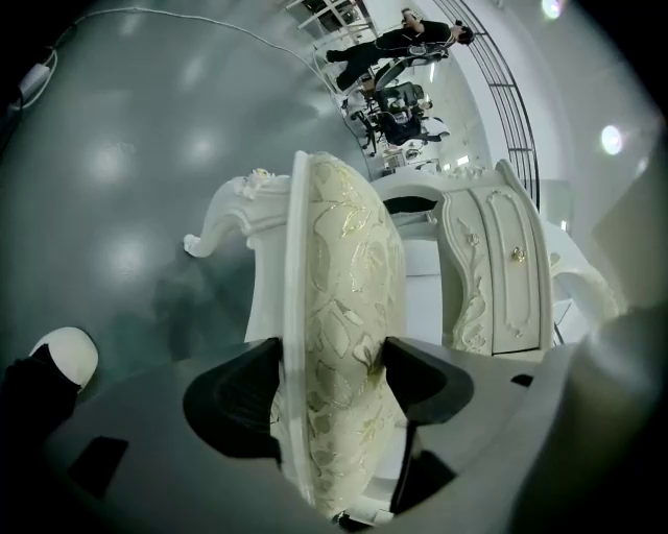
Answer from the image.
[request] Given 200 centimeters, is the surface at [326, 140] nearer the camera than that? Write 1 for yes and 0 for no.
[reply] 1
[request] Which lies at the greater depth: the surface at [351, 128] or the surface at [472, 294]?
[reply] Farther: the surface at [351, 128]
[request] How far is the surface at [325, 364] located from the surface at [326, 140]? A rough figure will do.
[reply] About 124 centimeters apart.
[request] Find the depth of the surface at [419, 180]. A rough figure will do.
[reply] The depth is 38 centimeters.
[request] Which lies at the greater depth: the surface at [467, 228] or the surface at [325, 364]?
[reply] The surface at [467, 228] sits farther back.
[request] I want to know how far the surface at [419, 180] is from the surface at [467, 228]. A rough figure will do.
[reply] Around 19 centimeters.
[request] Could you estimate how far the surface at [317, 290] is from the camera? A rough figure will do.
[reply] Maybe 8 centimeters.
